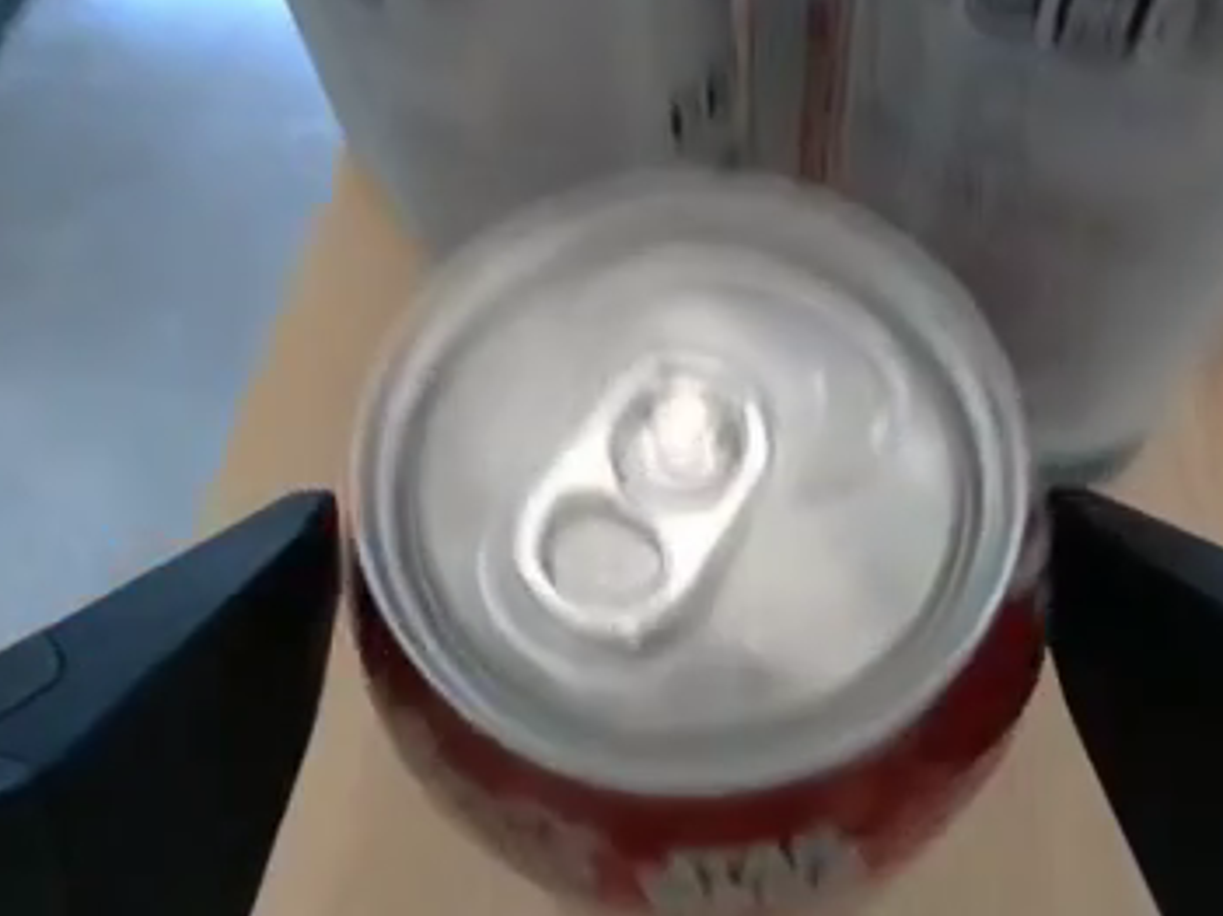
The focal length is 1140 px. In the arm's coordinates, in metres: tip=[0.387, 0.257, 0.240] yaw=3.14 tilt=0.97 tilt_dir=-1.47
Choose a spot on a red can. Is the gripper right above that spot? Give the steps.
Red can: pixel (700, 540)
Spot straight below the gripper: (670, 538)
Offset right in the picture ≈ 0.004 m
Offset up in the picture ≈ -0.012 m
Picture right, in the arm's axes = (cos(yaw), sin(yaw)) = (cos(3.14), sin(3.14)) = (-1.000, 0.002)
Picture up, in the arm's axes = (-sin(yaw), cos(yaw)) = (-0.002, -1.000)
Move = offset right * picture right + offset up * picture up = 0.004 * (-1.000, 0.002) + (-0.012) * (-0.002, -1.000) = (-0.004, 0.012) m
Target = tip + move = (0.387, 0.257) + (-0.004, 0.012) = (0.383, 0.269) m
Distance to move = sqrt((-0.004)^2 + 0.012^2) = 0.013 m
Lined up (within 0.02 m)? 0.013 < 0.02, so yes
